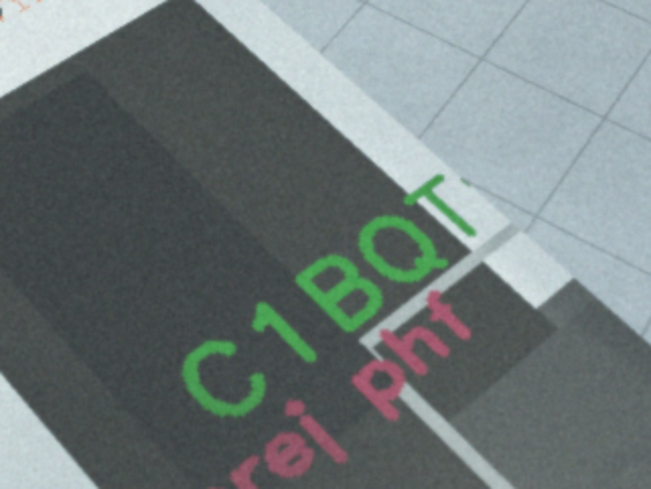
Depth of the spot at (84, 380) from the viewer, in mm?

139

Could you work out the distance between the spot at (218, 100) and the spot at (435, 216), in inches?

1.1

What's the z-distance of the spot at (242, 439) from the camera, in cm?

13.5

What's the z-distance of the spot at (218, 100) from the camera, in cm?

15.8

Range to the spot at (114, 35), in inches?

6.5

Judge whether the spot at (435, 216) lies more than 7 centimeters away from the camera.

Yes.

